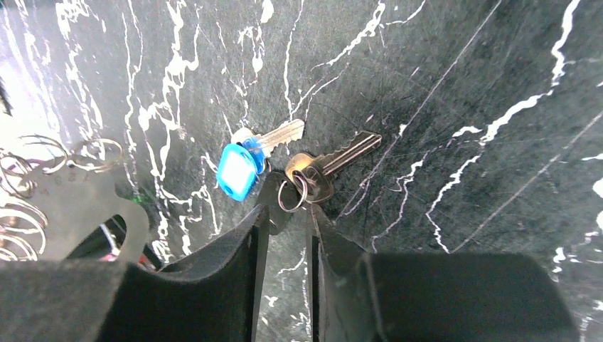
**Question:** How much approach distance remains between the fingertips and the blue key at [237, 167]?
**Answer:** 2.4cm

**Question:** How far to the side of the end effector does the blue key at [237, 167] lie?
**Answer:** 2.5cm to the left

